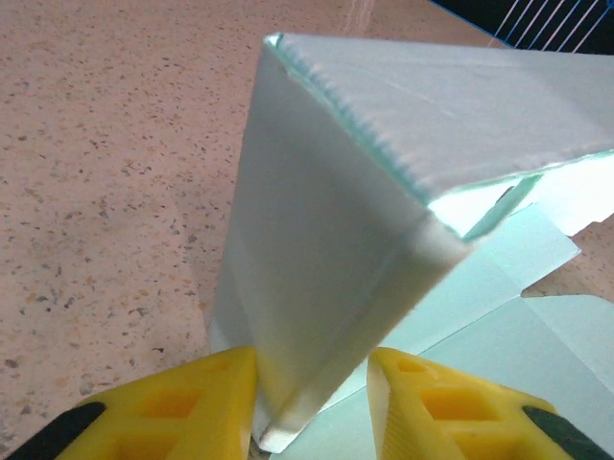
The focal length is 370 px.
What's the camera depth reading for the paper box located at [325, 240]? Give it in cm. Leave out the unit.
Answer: 5.9
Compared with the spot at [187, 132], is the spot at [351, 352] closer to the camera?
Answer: yes
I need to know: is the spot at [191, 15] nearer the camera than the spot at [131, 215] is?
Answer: no
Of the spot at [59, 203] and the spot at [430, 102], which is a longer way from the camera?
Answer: spot at [59, 203]
